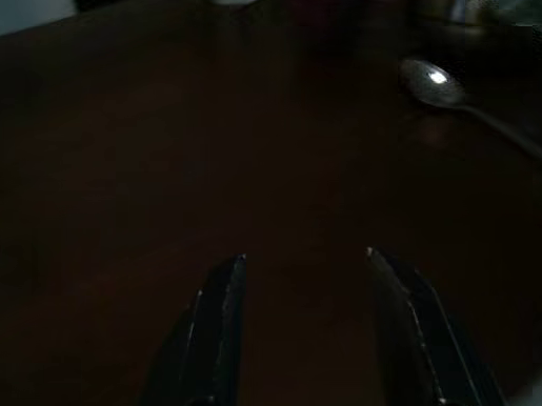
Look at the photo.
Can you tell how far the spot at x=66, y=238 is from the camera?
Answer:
Estimated at 29 centimeters.
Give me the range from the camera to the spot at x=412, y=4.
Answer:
It's roughly 41 centimeters from the lens.
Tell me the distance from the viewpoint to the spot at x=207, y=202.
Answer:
Approximately 30 centimeters.
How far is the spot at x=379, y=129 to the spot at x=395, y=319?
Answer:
Around 29 centimeters.
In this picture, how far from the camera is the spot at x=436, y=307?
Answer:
It's roughly 8 centimeters from the lens.
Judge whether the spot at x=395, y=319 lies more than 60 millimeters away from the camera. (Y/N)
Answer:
Y.
